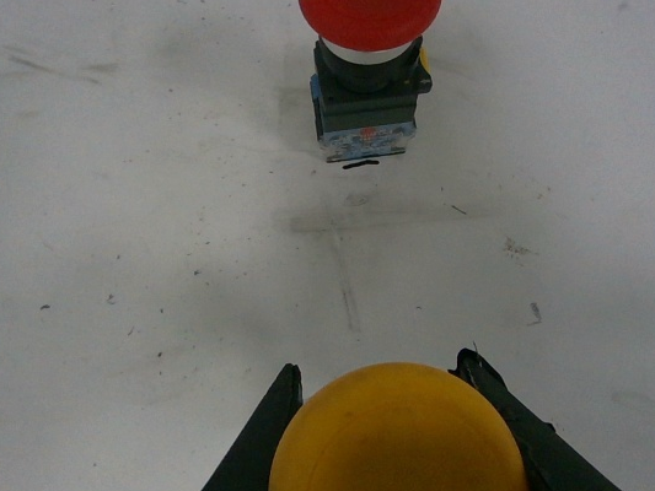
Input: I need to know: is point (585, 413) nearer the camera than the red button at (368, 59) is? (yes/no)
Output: no
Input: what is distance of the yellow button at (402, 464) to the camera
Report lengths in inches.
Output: 2.6 inches
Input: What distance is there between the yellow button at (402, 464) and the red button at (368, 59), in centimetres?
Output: 10.9 centimetres
